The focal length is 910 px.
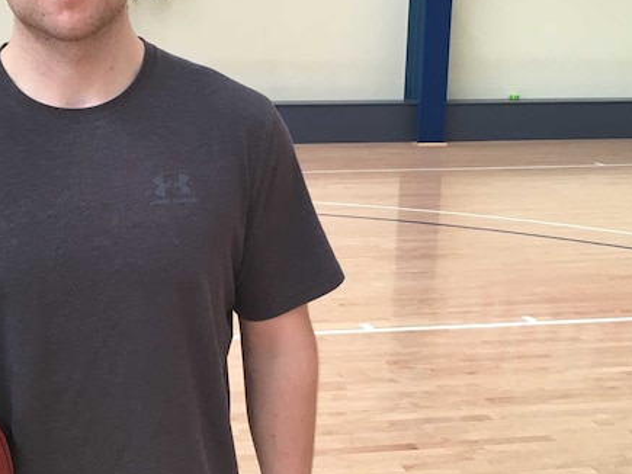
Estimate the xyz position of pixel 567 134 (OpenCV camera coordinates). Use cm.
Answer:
(248, -103, 941)

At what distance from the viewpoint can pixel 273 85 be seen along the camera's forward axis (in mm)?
8587

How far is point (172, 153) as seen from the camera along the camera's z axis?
99 centimetres

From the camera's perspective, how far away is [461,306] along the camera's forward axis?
4.33 meters

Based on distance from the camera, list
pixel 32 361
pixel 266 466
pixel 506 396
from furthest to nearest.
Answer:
1. pixel 506 396
2. pixel 266 466
3. pixel 32 361

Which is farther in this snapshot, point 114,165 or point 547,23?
point 547,23

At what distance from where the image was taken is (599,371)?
3.69 m

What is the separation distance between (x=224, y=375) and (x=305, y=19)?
777cm

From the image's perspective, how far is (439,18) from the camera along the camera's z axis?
858 centimetres

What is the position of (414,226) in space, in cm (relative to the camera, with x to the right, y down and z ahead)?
(60, -7, 576)

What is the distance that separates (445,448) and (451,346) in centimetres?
89

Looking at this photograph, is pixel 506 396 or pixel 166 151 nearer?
pixel 166 151

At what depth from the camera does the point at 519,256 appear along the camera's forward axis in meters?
5.18

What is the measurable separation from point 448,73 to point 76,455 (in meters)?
8.23

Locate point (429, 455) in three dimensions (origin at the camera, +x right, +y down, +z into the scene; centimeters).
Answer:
(34, 67, 293)

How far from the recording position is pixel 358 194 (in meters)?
6.55

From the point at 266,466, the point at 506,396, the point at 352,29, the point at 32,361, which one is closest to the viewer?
the point at 32,361

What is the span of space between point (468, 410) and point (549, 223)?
2.94 meters

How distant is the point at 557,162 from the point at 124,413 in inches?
299

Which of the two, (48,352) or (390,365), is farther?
(390,365)

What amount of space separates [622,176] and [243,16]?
139 inches

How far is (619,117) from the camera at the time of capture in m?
9.50

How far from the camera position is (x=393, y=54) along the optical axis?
29.4 feet
